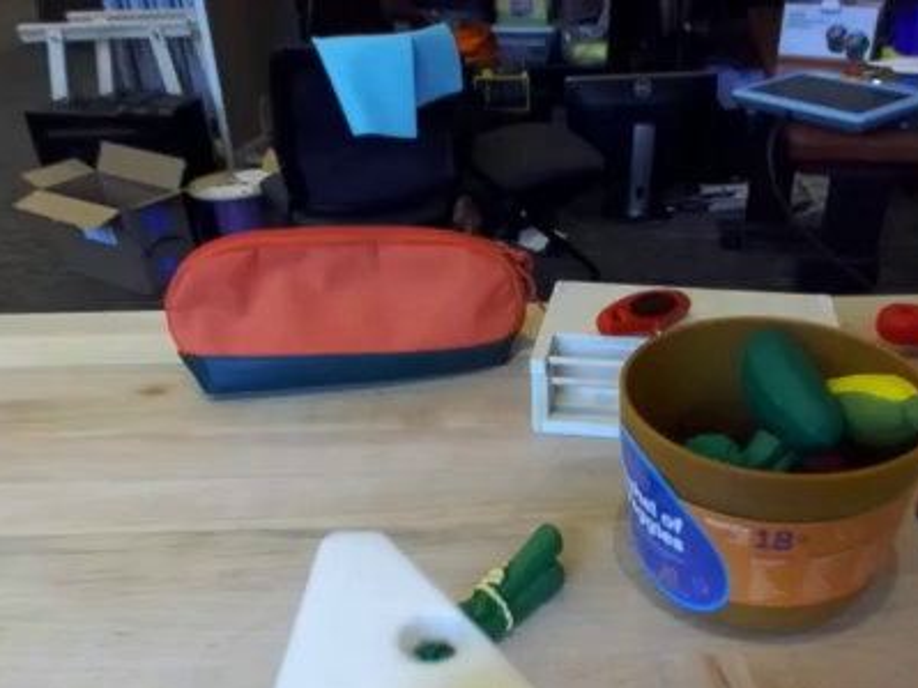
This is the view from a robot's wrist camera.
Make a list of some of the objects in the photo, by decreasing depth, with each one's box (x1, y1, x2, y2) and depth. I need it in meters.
1. cardboard box: [14, 143, 193, 292]; 2.731 m
2. black office chair: [469, 122, 605, 281]; 2.472 m
3. black office chair: [267, 46, 460, 228]; 2.036 m
4. blue cloth: [313, 25, 462, 138]; 1.776 m
5. red pencil case: [166, 228, 534, 396]; 0.541 m
6. white wooden crate: [531, 283, 837, 437]; 0.517 m
7. green toy cucumber: [743, 329, 847, 453]; 0.368 m

